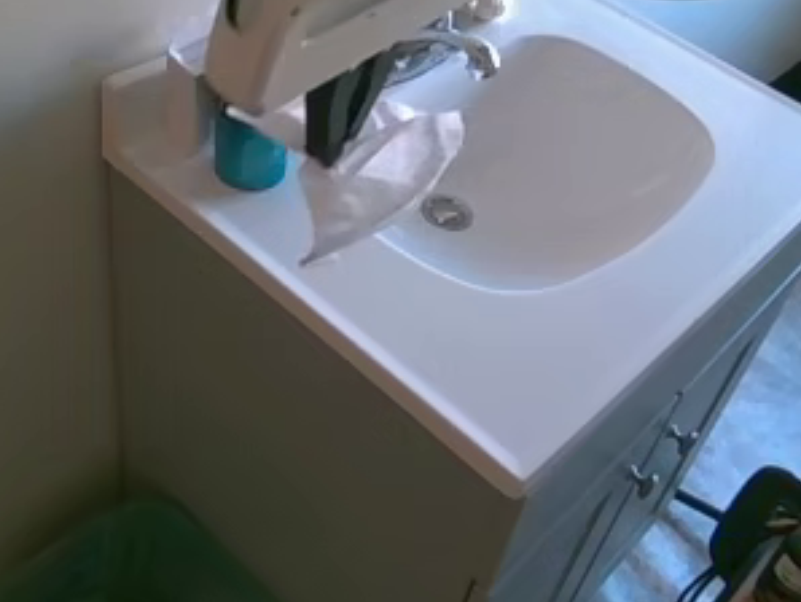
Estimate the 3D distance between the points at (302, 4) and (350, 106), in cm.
13.3
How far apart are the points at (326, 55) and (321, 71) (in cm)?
1.0
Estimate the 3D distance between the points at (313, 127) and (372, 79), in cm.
5.2
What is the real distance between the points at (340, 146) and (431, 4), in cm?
10.6
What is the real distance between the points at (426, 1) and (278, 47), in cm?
11.6
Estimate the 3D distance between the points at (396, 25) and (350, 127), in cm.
8.4
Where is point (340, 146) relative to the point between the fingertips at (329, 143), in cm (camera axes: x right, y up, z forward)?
0.7, -0.3, -1.5
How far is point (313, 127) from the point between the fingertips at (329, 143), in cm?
1.9
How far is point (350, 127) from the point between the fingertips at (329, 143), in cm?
2.6
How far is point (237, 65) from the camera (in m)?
0.492
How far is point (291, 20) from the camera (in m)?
0.473
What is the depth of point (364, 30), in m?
0.533
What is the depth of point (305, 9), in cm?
47.6
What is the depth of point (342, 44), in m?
0.526
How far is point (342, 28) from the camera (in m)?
0.515
